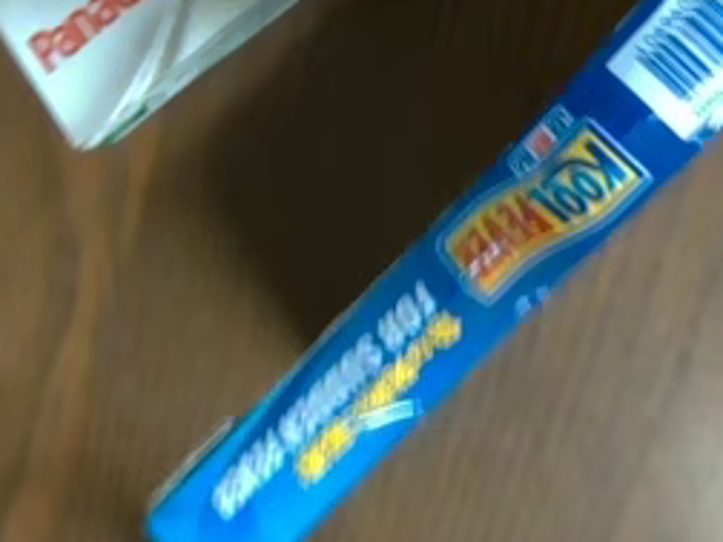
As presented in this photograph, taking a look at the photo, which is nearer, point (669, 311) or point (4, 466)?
point (669, 311)

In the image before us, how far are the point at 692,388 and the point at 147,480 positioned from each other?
0.170 metres

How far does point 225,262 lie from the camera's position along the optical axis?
28.2cm

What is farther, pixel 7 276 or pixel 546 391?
pixel 7 276

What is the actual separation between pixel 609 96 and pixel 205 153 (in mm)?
158

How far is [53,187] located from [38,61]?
0.051 m

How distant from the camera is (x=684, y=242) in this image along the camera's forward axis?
0.797 feet

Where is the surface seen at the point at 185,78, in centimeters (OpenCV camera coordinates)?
(-4.9, -5.4, 26.1)

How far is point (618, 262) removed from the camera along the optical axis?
0.249m

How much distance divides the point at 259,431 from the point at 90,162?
0.146 metres

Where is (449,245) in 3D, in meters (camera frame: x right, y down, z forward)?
(0.015, -0.004, 0.154)

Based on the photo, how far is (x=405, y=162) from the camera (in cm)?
25.9

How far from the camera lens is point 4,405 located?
1.033ft

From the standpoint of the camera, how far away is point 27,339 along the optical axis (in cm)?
30.7

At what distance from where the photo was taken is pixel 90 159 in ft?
0.941

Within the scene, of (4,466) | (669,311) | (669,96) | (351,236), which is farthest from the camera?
(4,466)

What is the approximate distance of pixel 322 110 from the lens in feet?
0.862

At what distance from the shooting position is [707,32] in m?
0.136

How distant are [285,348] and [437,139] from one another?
0.256ft

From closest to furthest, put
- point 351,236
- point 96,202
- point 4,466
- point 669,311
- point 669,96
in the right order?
point 669,96 → point 669,311 → point 351,236 → point 96,202 → point 4,466

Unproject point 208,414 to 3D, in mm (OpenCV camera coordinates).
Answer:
(-46, 43, 294)

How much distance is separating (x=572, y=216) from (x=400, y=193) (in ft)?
0.388

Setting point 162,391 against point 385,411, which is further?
point 162,391
